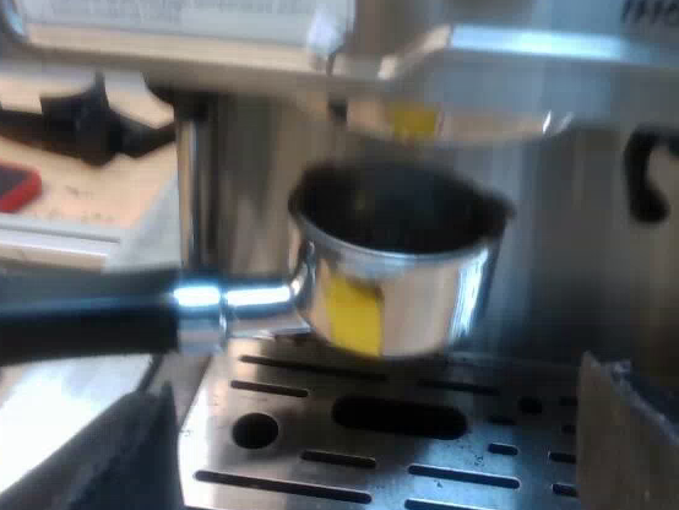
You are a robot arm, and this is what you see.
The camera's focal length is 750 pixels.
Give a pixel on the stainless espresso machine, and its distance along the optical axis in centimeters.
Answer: (650, 256), 30 cm
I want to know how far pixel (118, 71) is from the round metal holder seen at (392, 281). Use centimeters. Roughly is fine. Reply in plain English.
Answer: The Euclidean distance from pixel (118, 71) to the round metal holder seen at (392, 281) measures 8 cm.
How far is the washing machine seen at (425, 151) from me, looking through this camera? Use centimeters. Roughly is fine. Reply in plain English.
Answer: I don't see the washing machine anywhere in the frame.
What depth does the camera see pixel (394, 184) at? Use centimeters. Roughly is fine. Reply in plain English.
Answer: In camera coordinates, pixel (394, 184) has a depth of 24 cm.
